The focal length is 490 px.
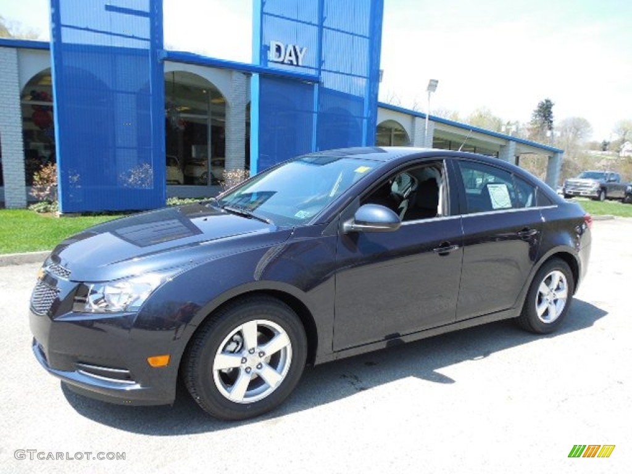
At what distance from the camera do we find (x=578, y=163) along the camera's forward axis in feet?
199

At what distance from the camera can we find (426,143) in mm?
17484

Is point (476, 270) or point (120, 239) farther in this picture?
point (476, 270)

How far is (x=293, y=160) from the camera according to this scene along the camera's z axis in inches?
175

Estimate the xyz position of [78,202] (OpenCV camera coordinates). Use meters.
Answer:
(-4.96, -0.72, 10.30)

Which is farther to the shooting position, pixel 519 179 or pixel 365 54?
pixel 365 54

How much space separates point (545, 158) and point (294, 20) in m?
42.4

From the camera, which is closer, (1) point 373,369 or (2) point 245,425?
(2) point 245,425

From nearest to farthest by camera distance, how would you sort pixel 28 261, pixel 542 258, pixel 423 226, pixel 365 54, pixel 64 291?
1. pixel 64 291
2. pixel 423 226
3. pixel 542 258
4. pixel 28 261
5. pixel 365 54

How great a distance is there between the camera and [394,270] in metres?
3.38

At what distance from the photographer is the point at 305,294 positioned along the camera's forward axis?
9.86 feet

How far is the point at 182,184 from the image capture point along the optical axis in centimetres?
1686

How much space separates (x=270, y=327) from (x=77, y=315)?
106cm

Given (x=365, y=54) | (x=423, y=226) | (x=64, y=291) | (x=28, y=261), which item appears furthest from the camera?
(x=365, y=54)

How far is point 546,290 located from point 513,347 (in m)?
0.66

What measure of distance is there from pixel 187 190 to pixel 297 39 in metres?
6.71

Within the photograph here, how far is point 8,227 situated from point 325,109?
7947 millimetres

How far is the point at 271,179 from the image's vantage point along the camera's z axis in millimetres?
4141

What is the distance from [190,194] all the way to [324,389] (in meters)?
14.3

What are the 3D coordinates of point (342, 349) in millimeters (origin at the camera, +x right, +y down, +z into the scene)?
(179, 750, 3279)

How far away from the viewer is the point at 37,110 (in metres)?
13.7

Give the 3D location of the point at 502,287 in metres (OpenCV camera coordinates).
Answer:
(1.54, 0.42, 4.07)

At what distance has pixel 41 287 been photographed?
2.95 metres
